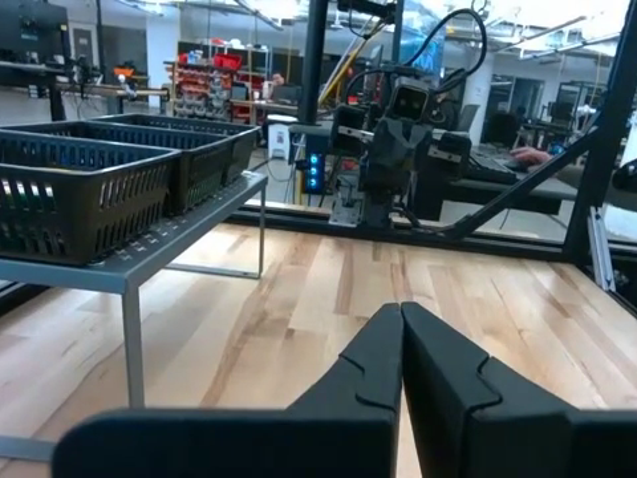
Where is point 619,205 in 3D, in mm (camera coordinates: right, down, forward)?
(550, -62, 730)

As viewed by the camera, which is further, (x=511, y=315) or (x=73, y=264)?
(x=511, y=315)

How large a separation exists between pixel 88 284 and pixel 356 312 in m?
0.311

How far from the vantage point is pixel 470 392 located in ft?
0.198

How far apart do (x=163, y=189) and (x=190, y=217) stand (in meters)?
0.037

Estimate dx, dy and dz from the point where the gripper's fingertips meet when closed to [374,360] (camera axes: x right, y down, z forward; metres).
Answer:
(-0.012, 0.000, -0.036)

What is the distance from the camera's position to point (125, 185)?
0.259m

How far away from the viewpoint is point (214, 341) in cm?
42.4

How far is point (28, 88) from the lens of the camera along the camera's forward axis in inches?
138.43

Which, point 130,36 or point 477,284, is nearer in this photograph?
point 477,284

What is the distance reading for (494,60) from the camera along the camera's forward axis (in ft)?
9.859

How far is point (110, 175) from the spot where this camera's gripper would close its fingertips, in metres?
0.196

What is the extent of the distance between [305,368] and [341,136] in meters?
0.323

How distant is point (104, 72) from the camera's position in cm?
350.5

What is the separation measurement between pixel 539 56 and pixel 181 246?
3.368 meters

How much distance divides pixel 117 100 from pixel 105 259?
3.814 metres

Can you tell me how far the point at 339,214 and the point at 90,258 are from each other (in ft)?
1.893

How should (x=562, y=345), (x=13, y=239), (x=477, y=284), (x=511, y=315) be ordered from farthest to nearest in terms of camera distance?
1. (x=477, y=284)
2. (x=511, y=315)
3. (x=562, y=345)
4. (x=13, y=239)

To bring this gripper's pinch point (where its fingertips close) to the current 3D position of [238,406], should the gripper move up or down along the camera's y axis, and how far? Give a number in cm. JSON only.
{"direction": "down", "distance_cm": 11.1}

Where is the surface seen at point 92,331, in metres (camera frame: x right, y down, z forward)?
(-0.212, 0.087, 0.427)

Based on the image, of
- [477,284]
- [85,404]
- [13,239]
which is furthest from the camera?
[477,284]

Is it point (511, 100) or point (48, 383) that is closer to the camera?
point (48, 383)

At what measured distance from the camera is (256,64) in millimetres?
3341

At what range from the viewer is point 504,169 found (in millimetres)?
1077

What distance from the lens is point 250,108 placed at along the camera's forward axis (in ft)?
10.974

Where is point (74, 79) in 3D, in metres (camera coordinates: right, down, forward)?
(-1.883, -1.246, 3.544)

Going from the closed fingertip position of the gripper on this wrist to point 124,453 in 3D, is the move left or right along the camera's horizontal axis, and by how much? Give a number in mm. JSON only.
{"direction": "left", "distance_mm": 37}
